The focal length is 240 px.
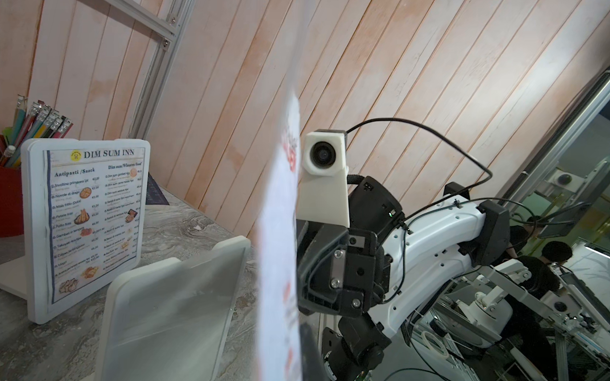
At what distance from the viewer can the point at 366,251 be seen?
0.217 metres

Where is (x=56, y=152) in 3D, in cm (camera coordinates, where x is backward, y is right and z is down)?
(-26.3, -27.7, -4.0)

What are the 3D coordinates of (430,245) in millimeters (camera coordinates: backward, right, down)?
(-367, 187, 78)

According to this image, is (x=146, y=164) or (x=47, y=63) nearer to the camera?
(x=146, y=164)

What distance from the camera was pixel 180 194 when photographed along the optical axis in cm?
78.9

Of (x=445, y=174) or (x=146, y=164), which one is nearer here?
(x=146, y=164)

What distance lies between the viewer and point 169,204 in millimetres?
655

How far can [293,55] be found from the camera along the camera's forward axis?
680 mm

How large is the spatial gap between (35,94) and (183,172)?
0.359m

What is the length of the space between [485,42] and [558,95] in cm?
21.8

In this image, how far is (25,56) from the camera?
440 millimetres

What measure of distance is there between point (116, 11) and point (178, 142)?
32.2 cm

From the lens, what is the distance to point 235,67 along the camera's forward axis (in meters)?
0.710

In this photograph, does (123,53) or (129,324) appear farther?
(123,53)

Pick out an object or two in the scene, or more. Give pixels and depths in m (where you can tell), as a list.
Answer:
- person (544, 273)
- DIM SUM INN menu (94, 215): 0.330 m

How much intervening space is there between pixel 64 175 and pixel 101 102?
0.454 m

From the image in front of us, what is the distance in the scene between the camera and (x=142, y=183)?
0.401 metres

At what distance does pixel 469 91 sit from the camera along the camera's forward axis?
65.2 cm
